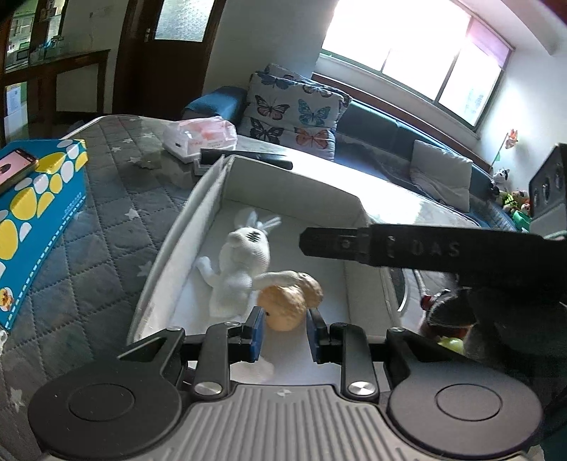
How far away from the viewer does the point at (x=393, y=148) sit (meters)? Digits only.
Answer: 1.766
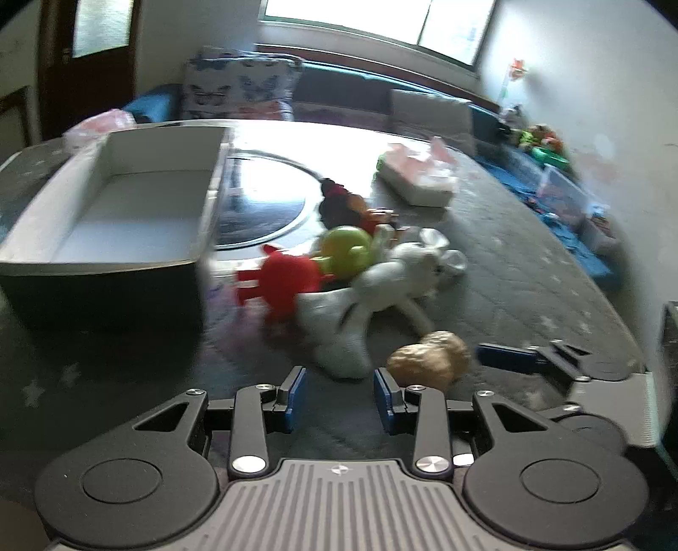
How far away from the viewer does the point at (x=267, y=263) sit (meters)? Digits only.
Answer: 0.218
